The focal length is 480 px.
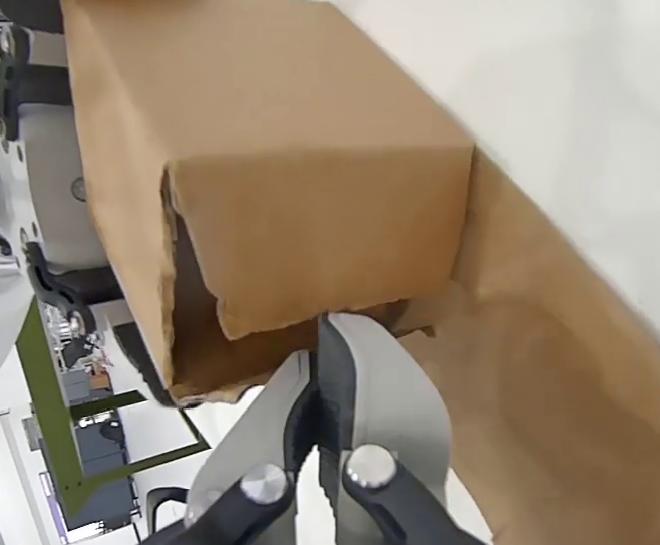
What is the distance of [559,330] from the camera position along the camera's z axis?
108 mm

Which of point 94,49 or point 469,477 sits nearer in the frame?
point 94,49

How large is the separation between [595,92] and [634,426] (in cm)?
6.8

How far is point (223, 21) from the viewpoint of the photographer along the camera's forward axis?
5.29 inches

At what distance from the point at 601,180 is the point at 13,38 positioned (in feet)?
0.518

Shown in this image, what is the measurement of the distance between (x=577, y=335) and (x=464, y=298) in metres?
0.034

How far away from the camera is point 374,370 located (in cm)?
9.7

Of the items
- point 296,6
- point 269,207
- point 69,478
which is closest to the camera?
point 269,207

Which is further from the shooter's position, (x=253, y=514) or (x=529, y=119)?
(x=529, y=119)

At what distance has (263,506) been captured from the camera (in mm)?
74

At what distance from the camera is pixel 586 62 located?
0.095m

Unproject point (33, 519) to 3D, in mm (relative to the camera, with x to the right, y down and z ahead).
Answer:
(-3556, 2875, 5177)

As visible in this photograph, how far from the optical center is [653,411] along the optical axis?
9.1 cm

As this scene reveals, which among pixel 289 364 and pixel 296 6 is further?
pixel 296 6

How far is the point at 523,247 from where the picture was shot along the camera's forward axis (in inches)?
4.51

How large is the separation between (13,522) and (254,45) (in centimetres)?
687.0

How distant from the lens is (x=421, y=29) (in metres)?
0.131

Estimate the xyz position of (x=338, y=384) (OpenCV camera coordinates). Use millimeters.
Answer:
(1, 24, 104)

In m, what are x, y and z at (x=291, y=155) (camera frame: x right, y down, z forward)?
(-0.008, -0.023, 0.098)

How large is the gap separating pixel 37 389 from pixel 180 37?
0.984 m

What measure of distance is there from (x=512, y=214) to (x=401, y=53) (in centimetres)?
5.7

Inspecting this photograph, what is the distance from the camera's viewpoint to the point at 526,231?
0.113 meters

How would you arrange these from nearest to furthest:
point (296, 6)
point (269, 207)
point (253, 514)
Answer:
point (253, 514) < point (269, 207) < point (296, 6)
